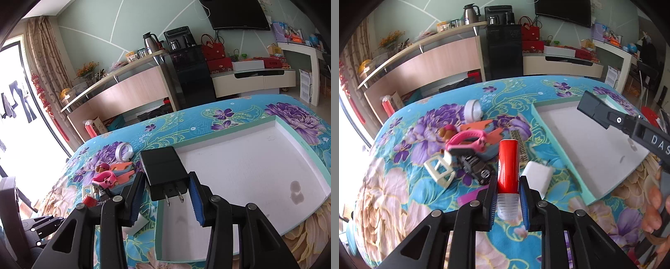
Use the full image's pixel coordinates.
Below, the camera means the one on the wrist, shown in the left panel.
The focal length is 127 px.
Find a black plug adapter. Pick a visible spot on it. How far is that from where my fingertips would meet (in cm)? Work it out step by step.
Where the fingertips would meet: at (166, 177), depth ≈ 12.9 cm
Black plug adapter: at (163, 172), depth ≈ 11.6 cm
Ahead = object depth - fingertip depth = 11.6 - 12.9 = -1.3 cm
Right of the fingertips ≈ -0.2 cm
Down from the fingertips ≈ -0.9 cm
Straight-line distance = √(ahead² + right² + down²) = √((-1.3)² + (-0.2)² + (-0.9)²) = 1.6 cm
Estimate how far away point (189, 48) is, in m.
0.934
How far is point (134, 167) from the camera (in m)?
0.316
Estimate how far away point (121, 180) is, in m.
0.260
